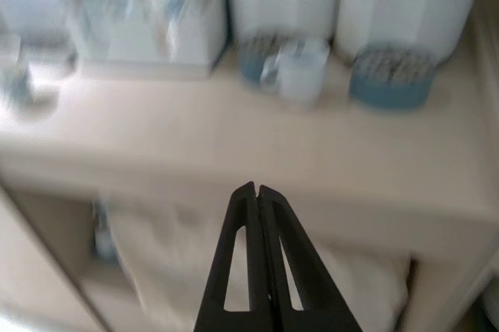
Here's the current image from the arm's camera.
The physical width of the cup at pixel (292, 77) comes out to 9.0 centimeters.
